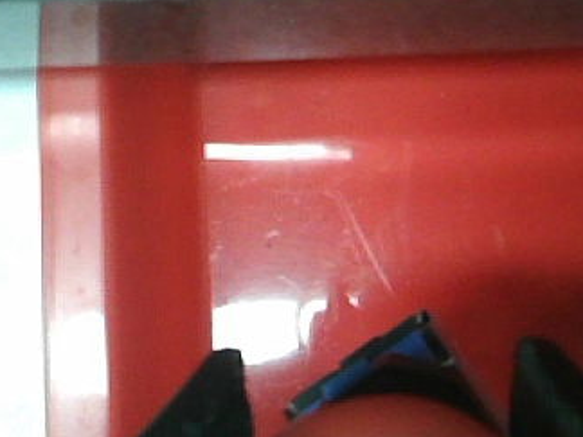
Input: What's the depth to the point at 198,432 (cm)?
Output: 9.2
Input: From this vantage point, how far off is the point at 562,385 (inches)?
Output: 3.9
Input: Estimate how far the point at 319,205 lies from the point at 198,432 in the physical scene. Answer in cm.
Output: 10.9
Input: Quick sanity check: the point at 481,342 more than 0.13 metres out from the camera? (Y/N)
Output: Y
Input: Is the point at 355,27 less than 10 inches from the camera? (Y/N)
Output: Y
